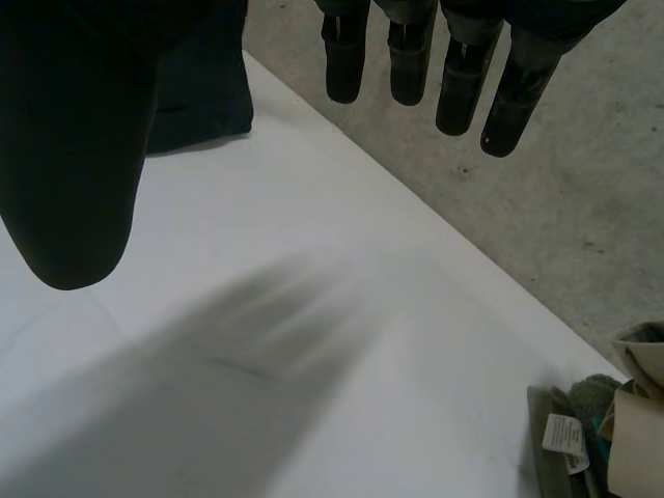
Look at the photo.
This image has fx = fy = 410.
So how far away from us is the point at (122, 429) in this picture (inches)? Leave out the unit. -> 6.4
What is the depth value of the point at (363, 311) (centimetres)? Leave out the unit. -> 32.1
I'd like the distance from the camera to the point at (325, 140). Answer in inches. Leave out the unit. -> 23.6
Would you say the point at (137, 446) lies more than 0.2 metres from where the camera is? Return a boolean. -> False
